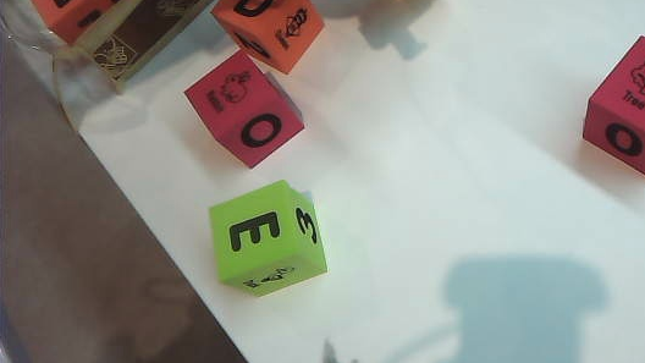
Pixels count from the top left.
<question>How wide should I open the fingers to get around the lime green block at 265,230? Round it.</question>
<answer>A gripper closing on the lime green block at 265,230 needs an opening of about 0.07 metres.</answer>
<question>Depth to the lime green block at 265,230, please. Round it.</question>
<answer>The camera sees the lime green block at 265,230 at a depth of 0.33 metres.</answer>
